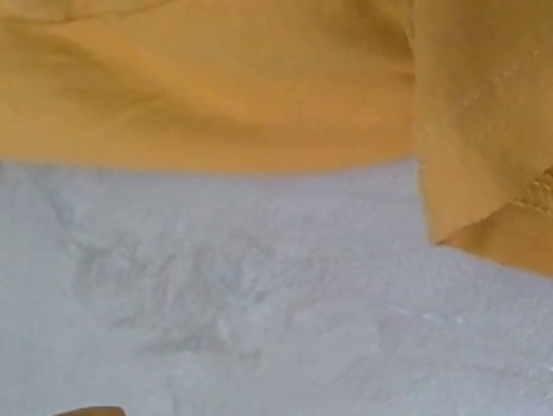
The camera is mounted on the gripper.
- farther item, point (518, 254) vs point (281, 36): Point (281, 36).
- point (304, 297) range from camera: 8.8 inches.
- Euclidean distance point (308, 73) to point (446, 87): 1.9 inches.
